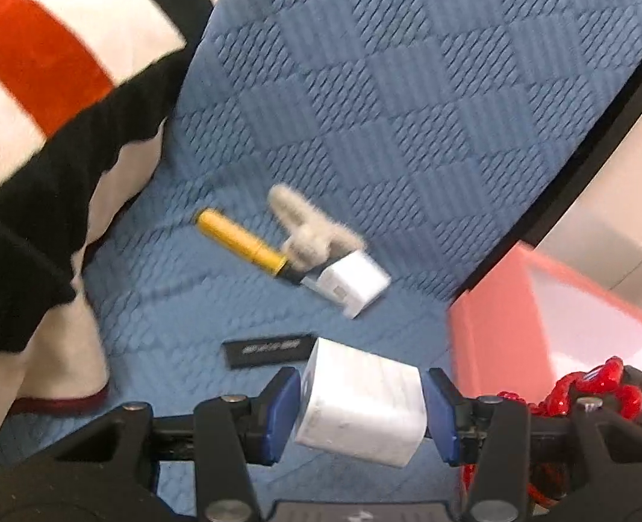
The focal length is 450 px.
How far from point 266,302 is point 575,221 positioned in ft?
1.214

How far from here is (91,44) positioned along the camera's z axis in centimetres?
28.4

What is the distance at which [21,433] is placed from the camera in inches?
9.67

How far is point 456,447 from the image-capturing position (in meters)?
0.099

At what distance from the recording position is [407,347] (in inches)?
17.86

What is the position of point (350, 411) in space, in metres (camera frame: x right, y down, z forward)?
(0.009, 0.047, 0.136)

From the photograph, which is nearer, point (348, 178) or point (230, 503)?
point (230, 503)

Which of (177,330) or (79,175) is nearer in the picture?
(79,175)

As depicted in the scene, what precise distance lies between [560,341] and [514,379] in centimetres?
22.0

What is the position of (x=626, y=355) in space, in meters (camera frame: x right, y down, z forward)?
(0.444, 0.139, 0.545)

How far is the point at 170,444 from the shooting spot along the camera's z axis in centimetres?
9.5

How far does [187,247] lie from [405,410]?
32.6 cm

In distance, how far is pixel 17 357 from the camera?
21.4cm

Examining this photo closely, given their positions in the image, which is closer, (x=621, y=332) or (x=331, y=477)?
(x=331, y=477)

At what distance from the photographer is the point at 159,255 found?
39.9 cm

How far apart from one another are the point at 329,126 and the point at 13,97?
0.946ft

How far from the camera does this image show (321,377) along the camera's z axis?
142mm
